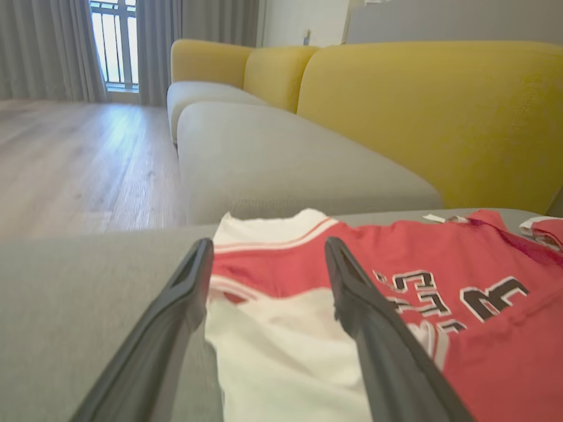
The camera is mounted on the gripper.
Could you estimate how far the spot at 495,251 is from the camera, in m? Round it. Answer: 0.31 m
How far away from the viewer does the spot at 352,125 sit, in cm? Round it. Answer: 110 cm
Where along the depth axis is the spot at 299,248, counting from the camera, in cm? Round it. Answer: 28 cm
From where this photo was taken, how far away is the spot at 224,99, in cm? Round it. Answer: 149 cm
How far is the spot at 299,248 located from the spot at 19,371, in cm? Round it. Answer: 22 cm
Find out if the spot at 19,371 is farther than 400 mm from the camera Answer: no
